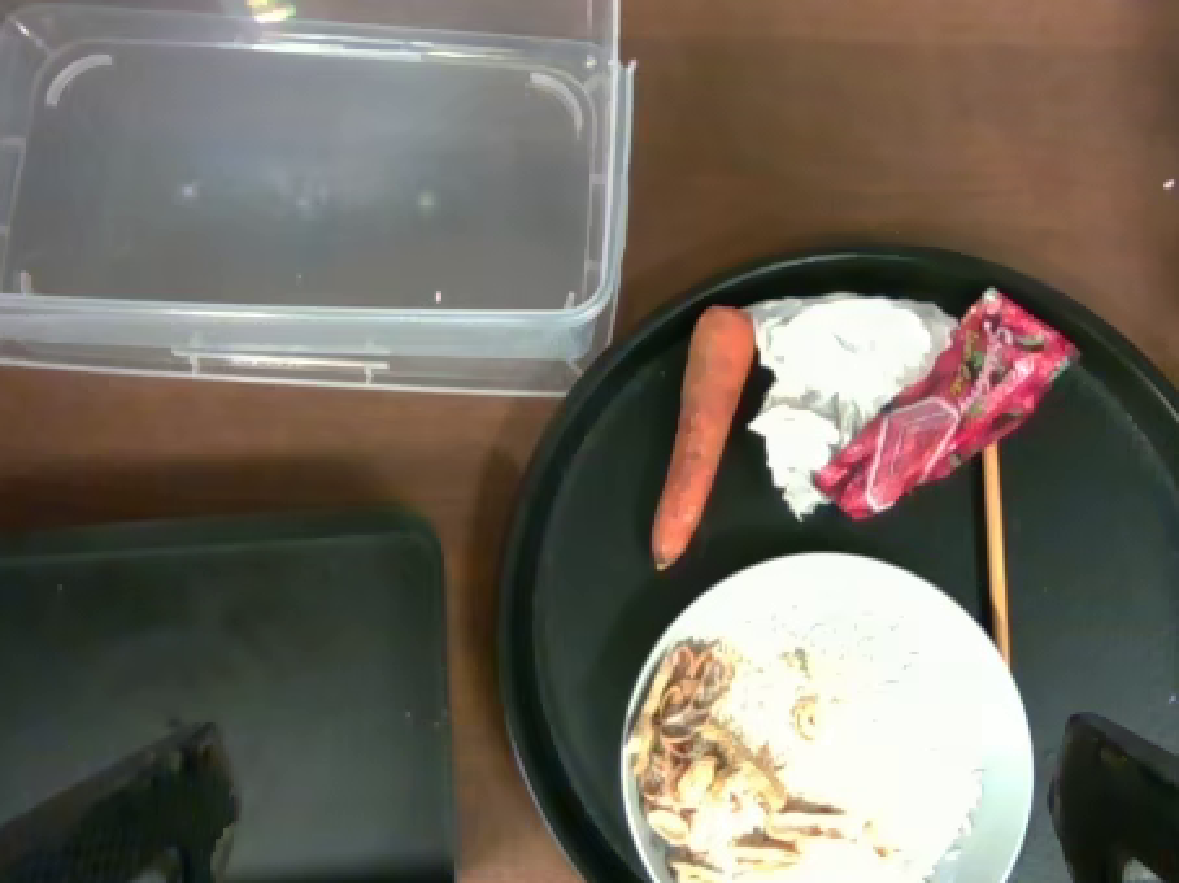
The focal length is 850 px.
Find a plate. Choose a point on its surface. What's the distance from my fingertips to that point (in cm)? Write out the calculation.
Where the fingertips would meet: pixel (642, 766), depth ≈ 9.5 cm
Plate: pixel (1001, 699), depth ≈ 38.9 cm
Ahead = object depth - fingertip depth = 38.9 - 9.5 = 29.4 cm
Right of the fingertips ≈ 16.3 cm
Down from the fingertips ≈ 7.4 cm
Straight-line distance = √(ahead² + right² + down²) = √(29.4² + 16.3² + 7.4²) = 34.4 cm
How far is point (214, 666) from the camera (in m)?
0.393
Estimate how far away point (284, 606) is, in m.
0.398
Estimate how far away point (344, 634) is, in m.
0.397
